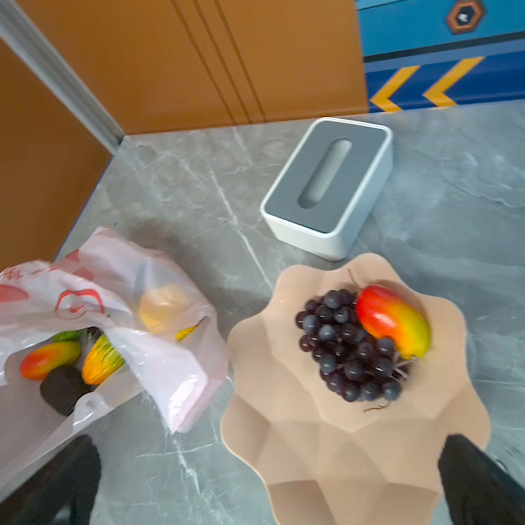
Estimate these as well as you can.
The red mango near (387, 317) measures 0.041 metres across.
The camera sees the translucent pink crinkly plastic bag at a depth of 0.434 metres.
